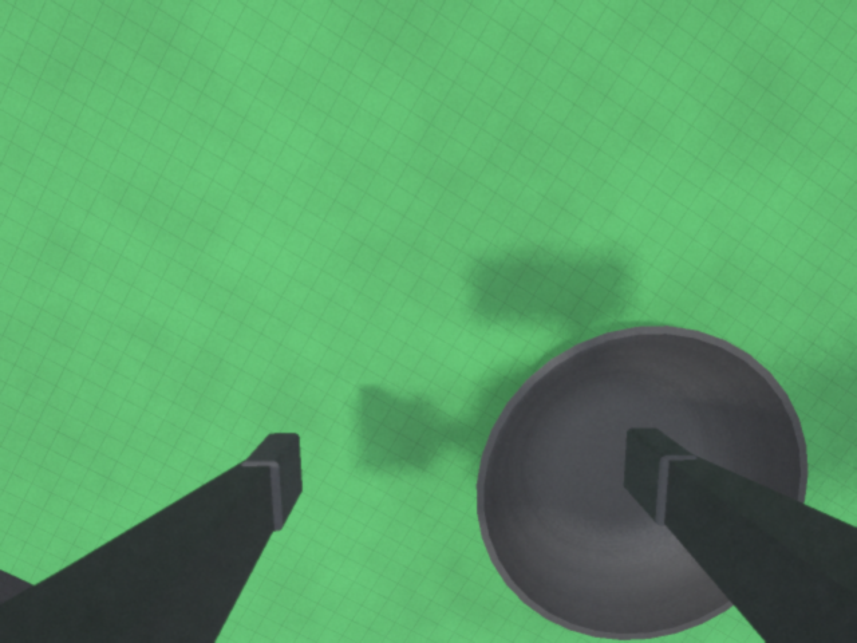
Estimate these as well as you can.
camera depth of the bowl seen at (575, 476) ... 18.5 centimeters.
left-right and up-down from the tool axis to the bowl ... 5.7 centimeters to the right; 4.0 centimeters down.
remaining stroke from the fingertips to point (63, 489) ... 6.3 centimeters.
point (833, 125) left/right of gripper ... Right.
sideways alignment to point (832, 134) ... 15.9 centimeters to the right.
approach-axis distance from the jaw tips to point (833, 125) ... 7.1 centimeters.
